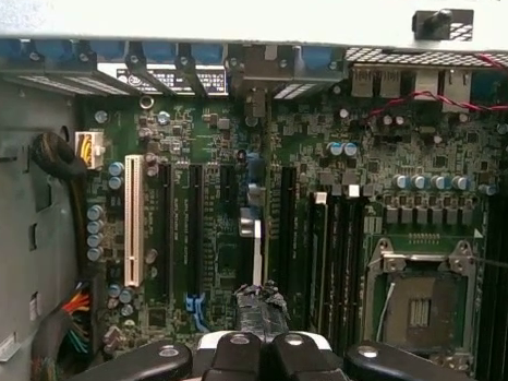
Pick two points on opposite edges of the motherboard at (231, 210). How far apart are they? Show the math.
Real size ≈ 27.4 cm
Opposite edges: (88, 205), (488, 220)
Size in the image = √((488 - 88)² + (220 - 205)²) = 400 px
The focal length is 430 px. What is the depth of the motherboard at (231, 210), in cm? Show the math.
Distance from the camera = focal length × real size / size in the image = 430 × 27.4 / 400 = 29.5 cm
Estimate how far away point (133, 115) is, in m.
0.286
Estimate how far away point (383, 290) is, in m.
0.296
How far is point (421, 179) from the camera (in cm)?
28.6
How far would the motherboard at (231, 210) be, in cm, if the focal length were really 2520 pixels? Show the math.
Distance from the camera = focal length × real size / size in the image = 2520 × 27.4 / 400 = 172.6 cm
